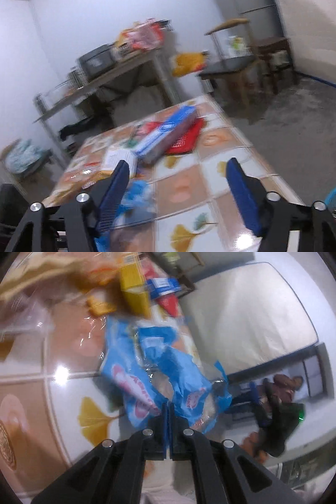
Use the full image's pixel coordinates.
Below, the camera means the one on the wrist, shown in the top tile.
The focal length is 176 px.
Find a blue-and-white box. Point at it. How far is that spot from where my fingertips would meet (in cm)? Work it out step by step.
Where the fingertips would meet: pixel (178, 167), depth ≈ 12.9 cm
Blue-and-white box: pixel (166, 133), depth ≈ 42.8 cm
Forward = object depth − fingertip depth = 42.8 − 12.9 = 29.9 cm
Right of the fingertips ≈ -2.5 cm
Down from the fingertips ≈ -0.1 cm
Total distance = √(forward² + right² + down²) = √(29.9² + (-2.5)² + (-0.1)²) = 30.0 cm
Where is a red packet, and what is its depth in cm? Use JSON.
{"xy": [186, 138], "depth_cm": 43.8}
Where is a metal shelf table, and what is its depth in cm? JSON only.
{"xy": [111, 73], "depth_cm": 107.2}
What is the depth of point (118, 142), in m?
0.635
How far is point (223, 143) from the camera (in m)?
0.369
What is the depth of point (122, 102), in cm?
169.9
